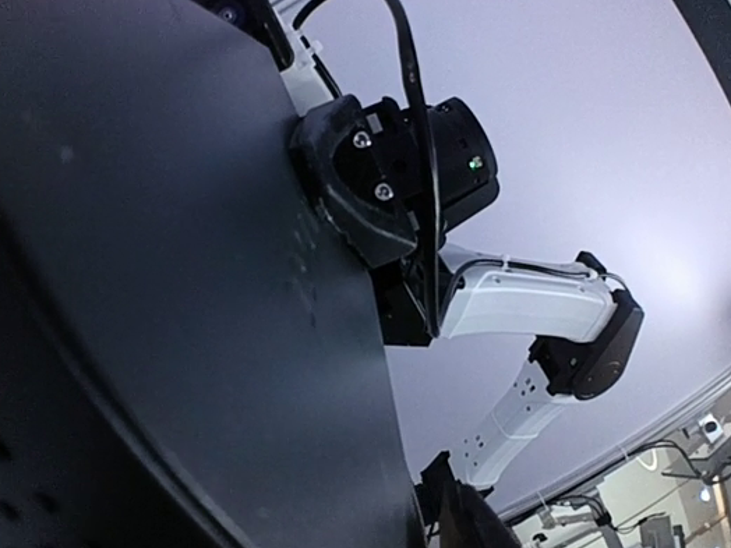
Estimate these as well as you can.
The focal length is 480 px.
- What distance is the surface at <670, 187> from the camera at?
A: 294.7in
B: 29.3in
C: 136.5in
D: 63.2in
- B
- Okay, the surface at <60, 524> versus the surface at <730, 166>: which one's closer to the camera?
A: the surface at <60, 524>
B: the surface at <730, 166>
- A
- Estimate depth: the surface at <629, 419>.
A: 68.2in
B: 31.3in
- B
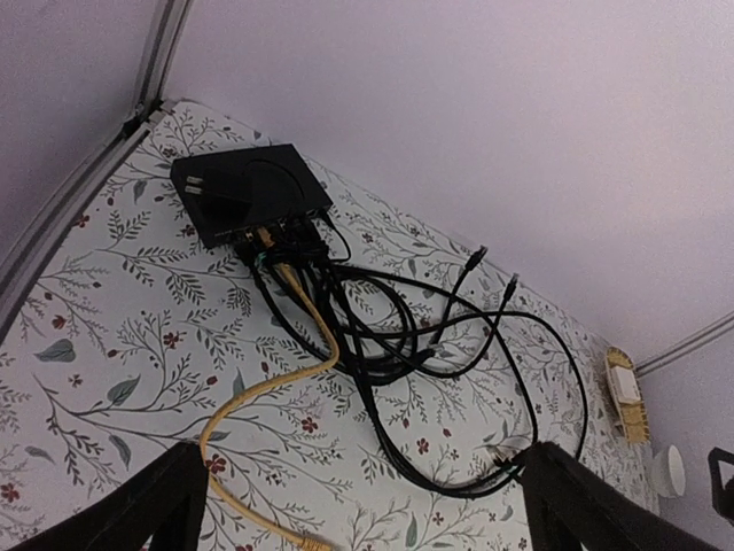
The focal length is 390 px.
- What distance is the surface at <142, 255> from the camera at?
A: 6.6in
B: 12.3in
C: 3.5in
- B
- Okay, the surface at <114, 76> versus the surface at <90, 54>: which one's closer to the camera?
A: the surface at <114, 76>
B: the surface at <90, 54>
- B
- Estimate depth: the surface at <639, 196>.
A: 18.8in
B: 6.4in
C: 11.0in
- A
